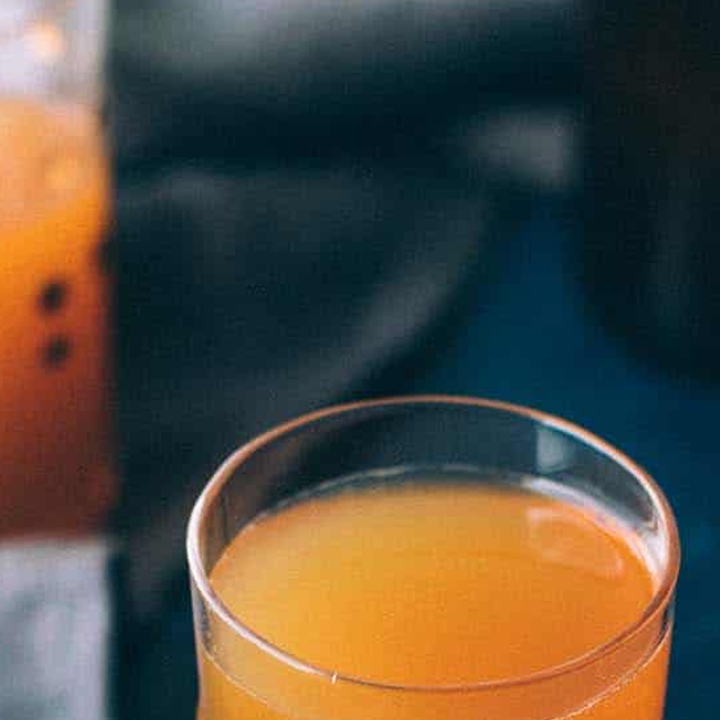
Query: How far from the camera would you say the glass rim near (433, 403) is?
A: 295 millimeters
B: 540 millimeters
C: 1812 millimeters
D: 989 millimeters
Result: B
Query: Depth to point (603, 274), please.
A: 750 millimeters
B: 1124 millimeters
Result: A
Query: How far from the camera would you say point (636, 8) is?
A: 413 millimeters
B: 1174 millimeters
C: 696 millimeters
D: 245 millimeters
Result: C
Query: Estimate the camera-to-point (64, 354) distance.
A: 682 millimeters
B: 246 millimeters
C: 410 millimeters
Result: A
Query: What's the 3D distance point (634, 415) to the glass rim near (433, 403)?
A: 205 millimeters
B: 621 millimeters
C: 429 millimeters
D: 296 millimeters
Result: A
